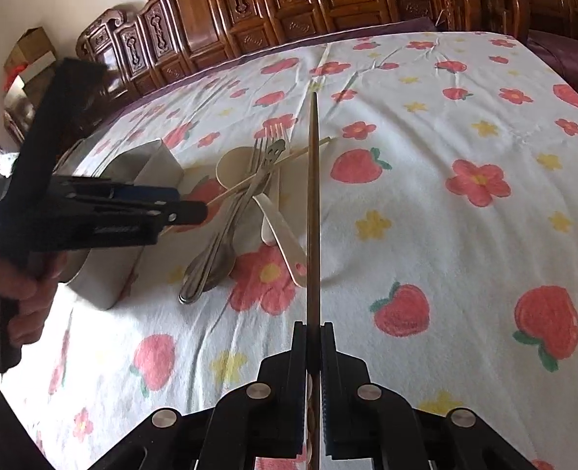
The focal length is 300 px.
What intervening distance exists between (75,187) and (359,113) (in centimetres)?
29.2

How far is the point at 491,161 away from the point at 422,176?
0.07m

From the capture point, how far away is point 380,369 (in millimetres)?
149

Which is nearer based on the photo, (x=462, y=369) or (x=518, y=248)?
(x=462, y=369)

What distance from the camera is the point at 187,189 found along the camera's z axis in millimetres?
338

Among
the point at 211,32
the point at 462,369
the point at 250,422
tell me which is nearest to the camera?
the point at 250,422

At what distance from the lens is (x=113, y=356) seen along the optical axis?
221mm

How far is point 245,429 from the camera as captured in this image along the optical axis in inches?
2.42

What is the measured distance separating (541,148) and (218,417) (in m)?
0.32

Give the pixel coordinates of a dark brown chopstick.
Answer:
(313,202)

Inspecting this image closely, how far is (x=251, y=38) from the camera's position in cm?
113.5

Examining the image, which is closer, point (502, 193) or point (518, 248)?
point (518, 248)

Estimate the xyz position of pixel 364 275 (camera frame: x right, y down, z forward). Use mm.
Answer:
(49, 26, 191)

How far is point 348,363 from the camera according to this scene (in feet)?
0.30

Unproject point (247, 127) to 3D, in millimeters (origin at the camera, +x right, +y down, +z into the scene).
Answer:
(-57, -144, 384)

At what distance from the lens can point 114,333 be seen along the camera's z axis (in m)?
0.24

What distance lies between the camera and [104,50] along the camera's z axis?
4.335ft

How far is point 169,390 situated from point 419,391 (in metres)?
0.17
